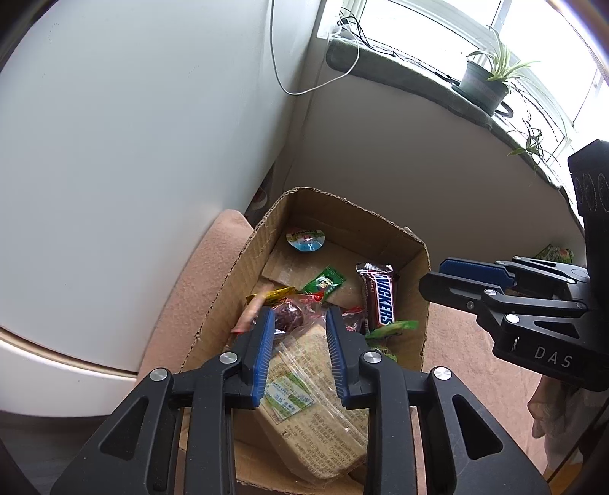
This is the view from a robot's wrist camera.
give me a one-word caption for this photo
snacks
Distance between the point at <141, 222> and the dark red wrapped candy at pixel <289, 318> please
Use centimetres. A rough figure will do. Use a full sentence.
The distance from the point at <141, 222> to the dark red wrapped candy at pixel <289, 318> is 14 cm.
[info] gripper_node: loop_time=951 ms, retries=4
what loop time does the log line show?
the log line shows a loop time of 951 ms.
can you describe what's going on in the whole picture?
a black gripper with blue-tipped fingers is reaching over an open cardboard box of packaged snacks, including a snickers bar and a large clear-wrapped pack. the box sits on a pinkish surface beside a big white panel. a potted plant stands on a ledge by a bright window, and another black gripper is visible on the right.
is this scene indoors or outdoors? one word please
indoors
